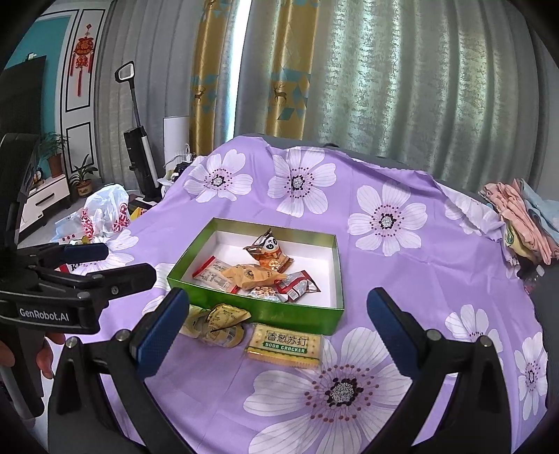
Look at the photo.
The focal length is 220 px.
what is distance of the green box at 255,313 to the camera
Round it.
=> approximately 12 in
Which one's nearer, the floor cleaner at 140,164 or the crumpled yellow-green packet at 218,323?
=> the crumpled yellow-green packet
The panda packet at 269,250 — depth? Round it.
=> approximately 16 in
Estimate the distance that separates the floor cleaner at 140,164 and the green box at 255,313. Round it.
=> approximately 54 in
